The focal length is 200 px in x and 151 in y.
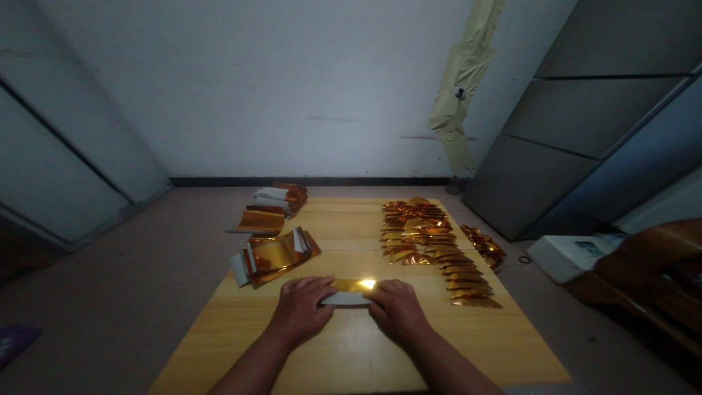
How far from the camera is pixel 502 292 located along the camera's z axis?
0.394 m

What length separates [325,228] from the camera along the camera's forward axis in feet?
1.881

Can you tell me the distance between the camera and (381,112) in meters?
1.399

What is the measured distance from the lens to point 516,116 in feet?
3.504

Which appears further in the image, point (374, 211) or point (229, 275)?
point (374, 211)

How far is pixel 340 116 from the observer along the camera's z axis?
143.0cm

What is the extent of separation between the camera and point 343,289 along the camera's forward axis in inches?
16.20

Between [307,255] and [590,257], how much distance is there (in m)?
1.316

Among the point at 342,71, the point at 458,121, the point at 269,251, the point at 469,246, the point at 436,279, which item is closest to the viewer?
the point at 436,279

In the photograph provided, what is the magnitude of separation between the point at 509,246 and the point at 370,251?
4.019 feet

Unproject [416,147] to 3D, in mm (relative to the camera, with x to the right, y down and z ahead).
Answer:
(524, -536, 1571)

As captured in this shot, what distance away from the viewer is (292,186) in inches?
26.68

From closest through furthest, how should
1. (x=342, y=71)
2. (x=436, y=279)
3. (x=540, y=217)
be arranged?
(x=436, y=279)
(x=540, y=217)
(x=342, y=71)

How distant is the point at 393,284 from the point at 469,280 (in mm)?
183

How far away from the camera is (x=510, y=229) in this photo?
117.7 centimetres

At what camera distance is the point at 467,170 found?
181.1 cm

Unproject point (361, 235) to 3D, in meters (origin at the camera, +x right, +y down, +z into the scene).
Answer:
(0.029, 0.138, 0.547)

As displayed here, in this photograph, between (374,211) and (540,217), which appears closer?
(374,211)

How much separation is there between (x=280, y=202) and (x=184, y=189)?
1959mm

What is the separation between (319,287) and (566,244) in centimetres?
133.6

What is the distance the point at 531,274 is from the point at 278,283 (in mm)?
1307

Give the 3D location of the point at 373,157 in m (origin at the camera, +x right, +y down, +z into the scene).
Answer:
(0.190, -0.433, 1.629)
